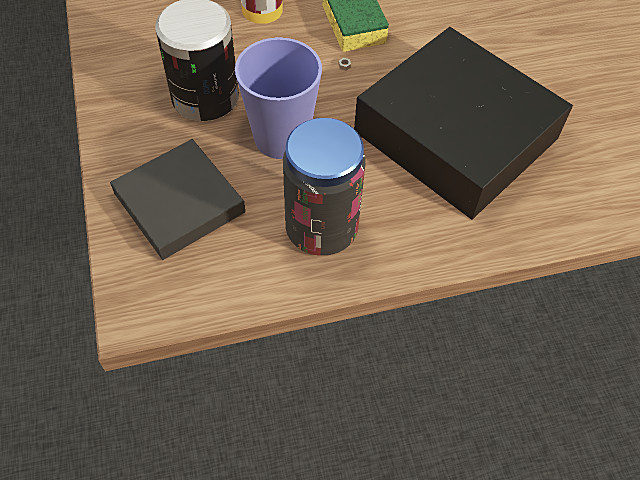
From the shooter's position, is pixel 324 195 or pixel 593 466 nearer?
pixel 324 195

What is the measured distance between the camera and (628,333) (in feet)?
5.124

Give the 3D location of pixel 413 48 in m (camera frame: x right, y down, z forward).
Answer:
(0.110, -0.225, 0.852)

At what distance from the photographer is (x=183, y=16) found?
28.12 inches

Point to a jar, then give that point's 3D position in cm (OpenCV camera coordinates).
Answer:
(323,185), at (0.3, -4.5, 60.2)

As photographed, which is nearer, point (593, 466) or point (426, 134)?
point (426, 134)

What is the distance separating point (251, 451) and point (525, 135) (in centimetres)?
93.2

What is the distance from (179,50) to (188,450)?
93.7cm

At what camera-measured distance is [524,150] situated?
70.4 centimetres

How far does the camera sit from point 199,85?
2.412ft

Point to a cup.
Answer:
[278, 79]

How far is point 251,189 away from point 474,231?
22.8 centimetres

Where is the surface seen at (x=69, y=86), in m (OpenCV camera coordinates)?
(-0.661, -0.405, 1.915)

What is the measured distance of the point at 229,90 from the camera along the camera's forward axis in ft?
2.508

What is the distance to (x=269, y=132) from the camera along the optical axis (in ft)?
2.357

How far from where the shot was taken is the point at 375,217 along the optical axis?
2.376 feet

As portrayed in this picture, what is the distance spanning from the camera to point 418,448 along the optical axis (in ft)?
4.667

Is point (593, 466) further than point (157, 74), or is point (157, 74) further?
point (593, 466)

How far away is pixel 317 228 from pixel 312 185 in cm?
5.8
